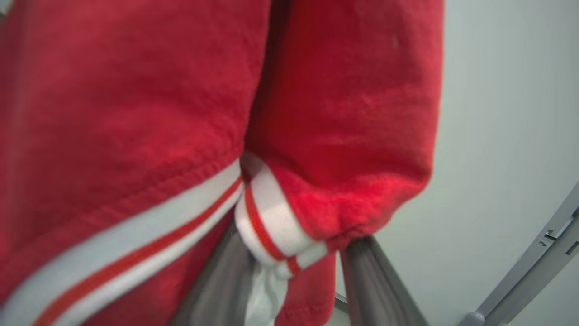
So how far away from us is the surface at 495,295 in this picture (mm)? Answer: about 501mm
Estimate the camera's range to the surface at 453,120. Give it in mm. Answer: about 449mm
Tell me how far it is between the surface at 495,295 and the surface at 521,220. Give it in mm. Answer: about 202mm
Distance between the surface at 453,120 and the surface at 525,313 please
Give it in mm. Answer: about 493mm
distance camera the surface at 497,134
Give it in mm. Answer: about 427mm
